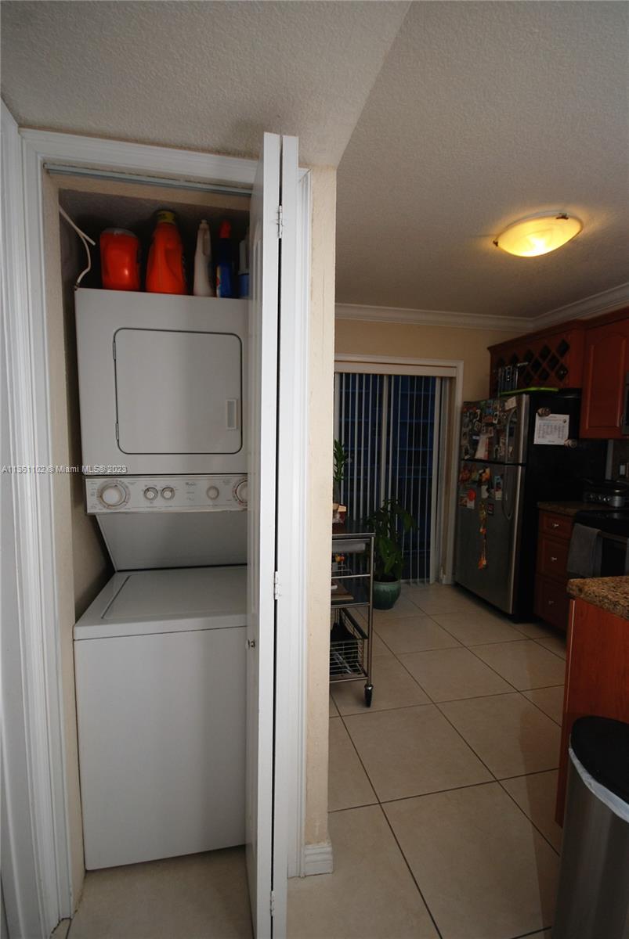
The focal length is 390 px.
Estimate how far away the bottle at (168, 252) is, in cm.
129.0
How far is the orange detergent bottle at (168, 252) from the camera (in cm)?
129.0
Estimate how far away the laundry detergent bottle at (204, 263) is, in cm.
129.3
